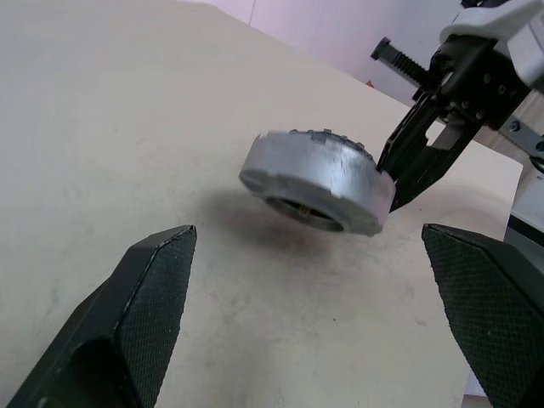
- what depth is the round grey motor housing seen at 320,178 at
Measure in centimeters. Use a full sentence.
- From the viewpoint of this photo, the round grey motor housing seen at 320,178 is 16.7 cm away.
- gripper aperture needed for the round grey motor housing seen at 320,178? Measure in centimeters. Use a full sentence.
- The real-world width of the round grey motor housing seen at 320,178 is close to 8.7 cm.
